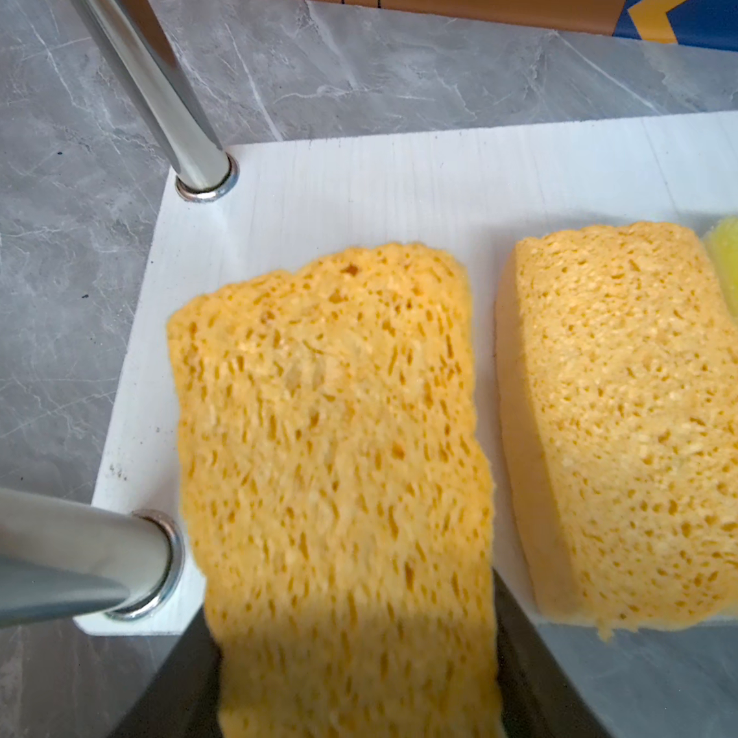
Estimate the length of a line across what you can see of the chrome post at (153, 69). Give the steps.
Actual span ≈ 2.2 cm
Edge pixels: (125, 86), (176, 57)
Span in pixels = √((176 - 125)² + (86 - 57)²) = 59 px
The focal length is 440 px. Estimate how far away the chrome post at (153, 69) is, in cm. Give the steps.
Distance from the camera = focal length · actual span / span in pixels = 440 · 2.2 / 59 = 16.4 cm
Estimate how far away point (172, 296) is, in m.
0.187
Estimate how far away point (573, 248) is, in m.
0.147
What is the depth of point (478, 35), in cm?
35.0
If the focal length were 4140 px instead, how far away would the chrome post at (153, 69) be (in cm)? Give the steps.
Distance from the camera = focal length · actual span / span in pixels = 4140 · 2.2 / 59 = 154.4 cm
